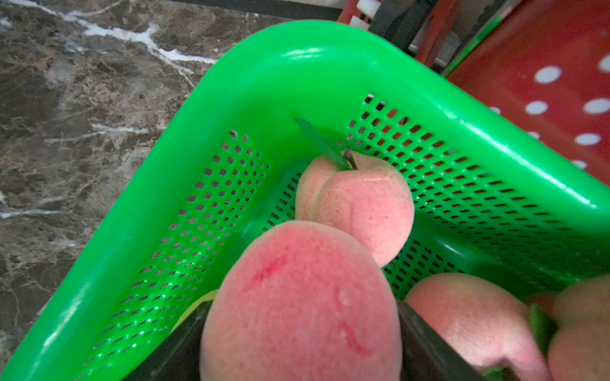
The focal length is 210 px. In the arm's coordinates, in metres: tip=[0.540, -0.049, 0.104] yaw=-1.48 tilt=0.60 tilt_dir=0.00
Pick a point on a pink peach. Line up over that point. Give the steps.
Pink peach: at (297, 296)
Where the gripper would land: (302, 310)
Offset right in the image ≈ -0.004 m
Offset up in the image ≈ 0.015 m
Image right, in the arm's axes = (cos(yaw), sin(yaw)) = (cos(-1.48), sin(-1.48)) = (0.091, -0.996)
Image up, in the arm's axes = (-sin(yaw), cos(yaw)) = (0.996, 0.091)
Move = offset right × image right + offset up × image up = -0.004 × (0.091, -0.996) + 0.015 × (0.996, 0.091) = (0.015, 0.005) m
Target = tip + move = (0.540, -0.049) + (0.015, 0.005) = (0.555, -0.044) m
Length of the move = √(0.015² + 0.005²) = 0.016 m
Lined up before the move (within 0.02 m)? 0.016 < 0.02, so yes
